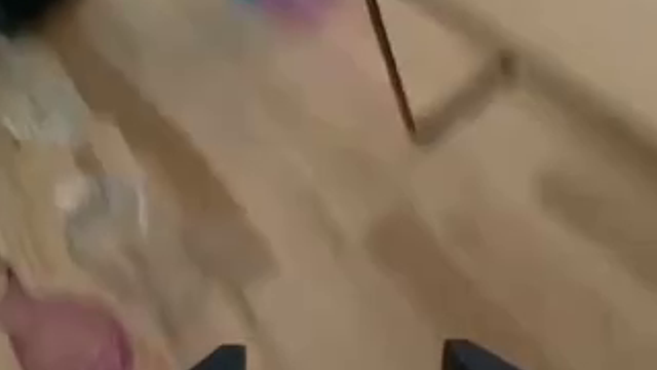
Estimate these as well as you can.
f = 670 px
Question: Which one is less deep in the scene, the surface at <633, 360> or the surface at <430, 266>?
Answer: surface at <633, 360>

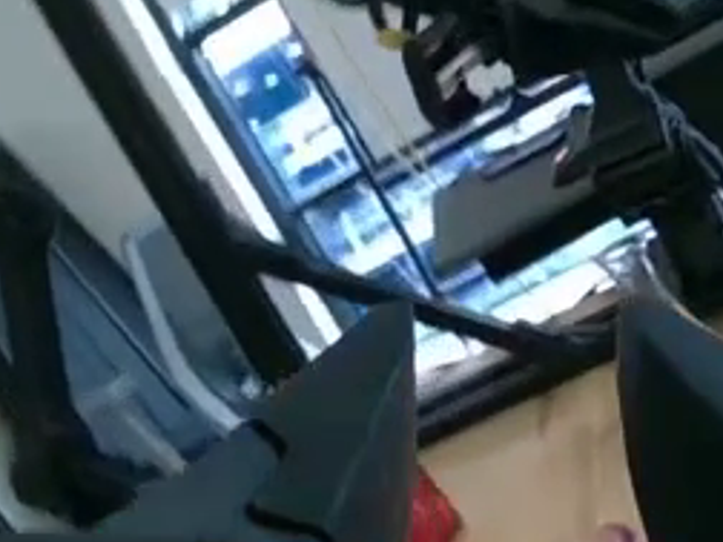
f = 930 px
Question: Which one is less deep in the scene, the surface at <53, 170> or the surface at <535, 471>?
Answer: surface at <535, 471>

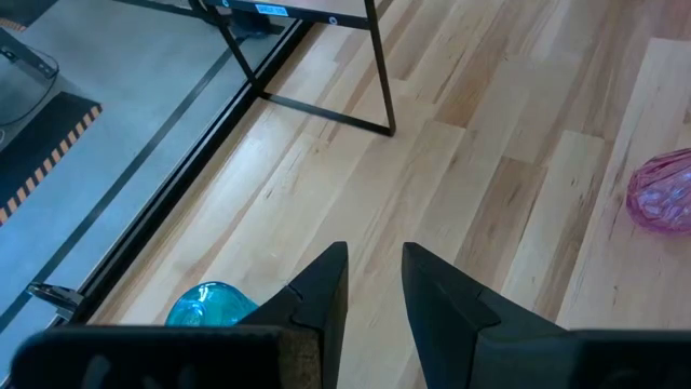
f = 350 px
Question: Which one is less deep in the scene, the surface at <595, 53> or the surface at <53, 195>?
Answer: surface at <595, 53>

